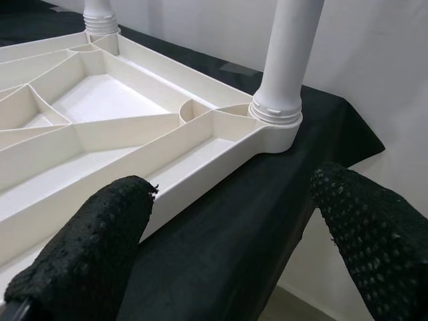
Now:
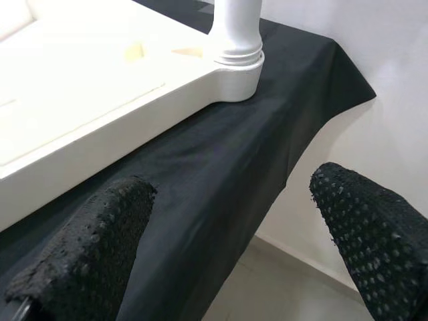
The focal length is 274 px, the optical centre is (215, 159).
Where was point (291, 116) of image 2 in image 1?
hidden
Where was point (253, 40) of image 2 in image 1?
[295, 103]
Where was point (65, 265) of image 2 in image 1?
on the gripper
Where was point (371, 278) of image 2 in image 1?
on the gripper
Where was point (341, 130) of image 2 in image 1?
hidden
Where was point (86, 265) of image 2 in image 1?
on the gripper
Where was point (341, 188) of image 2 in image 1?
on the gripper
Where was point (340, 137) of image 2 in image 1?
hidden
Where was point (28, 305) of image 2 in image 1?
on the gripper
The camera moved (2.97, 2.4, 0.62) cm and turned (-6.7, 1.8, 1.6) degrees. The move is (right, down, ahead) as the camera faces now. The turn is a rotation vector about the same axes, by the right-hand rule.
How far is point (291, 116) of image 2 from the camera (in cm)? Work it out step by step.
In image 1: hidden, so can't triangulate
Estimated depth ≈ 30.9 cm
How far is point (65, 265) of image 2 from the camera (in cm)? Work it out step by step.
In image 1: it moves with the camera, so can't triangulate
Estimated depth ≈ 5.5 cm
